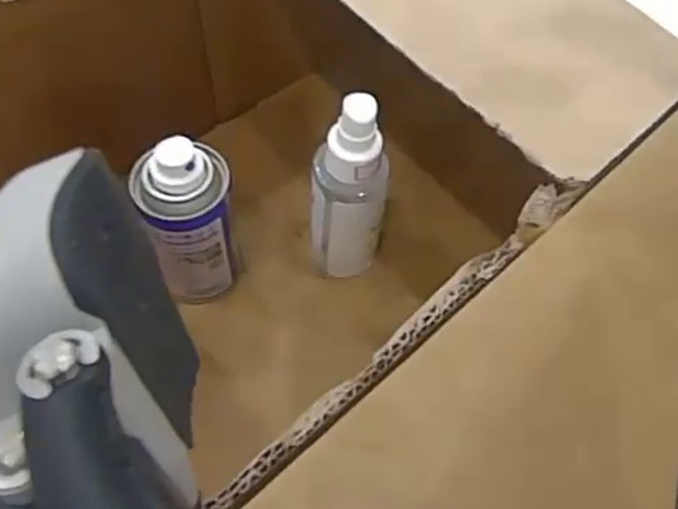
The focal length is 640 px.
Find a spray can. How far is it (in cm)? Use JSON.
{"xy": [353, 172], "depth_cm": 30.0}
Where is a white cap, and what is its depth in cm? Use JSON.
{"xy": [174, 172], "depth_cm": 27.8}
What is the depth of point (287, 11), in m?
0.405
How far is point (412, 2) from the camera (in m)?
0.309
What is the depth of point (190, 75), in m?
0.381
